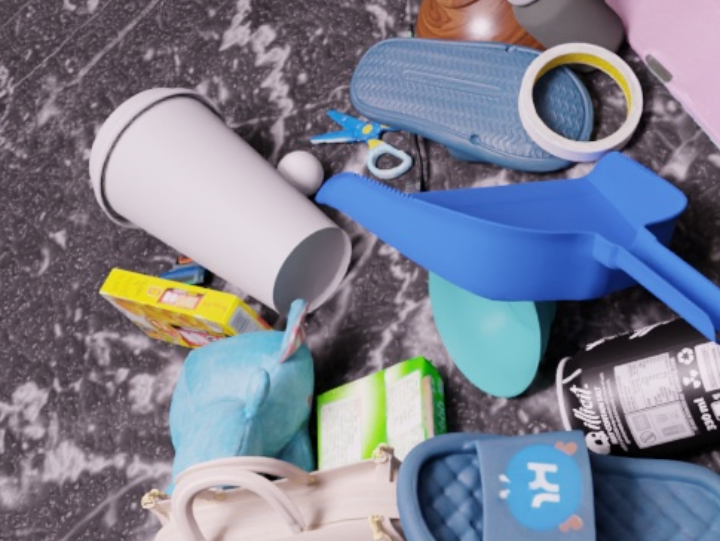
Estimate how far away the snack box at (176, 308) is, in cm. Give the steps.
Edges: (99, 290), (271, 328)
Physical size parallel to the image plane ≈ 14.2 cm
Apparent size = √((271 − 99)² + (328 − 290)²) = 176 px
Focal length ≈ 1360 px
Depth = focal length × physical size ÷ apparent size = 1360 × 14.2 ÷ 176 = 109.7 cm
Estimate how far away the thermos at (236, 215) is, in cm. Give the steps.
Edges: (115, 108), (321, 306)
Physical size parallel to the image plane ≈ 23.5 cm
Apparent size = √((321 − 115)² + (306 − 108)²) = 286 px
Depth = focal length × physical size ÷ apparent size = 1360 × 23.5 ÷ 286 = 111.7 cm
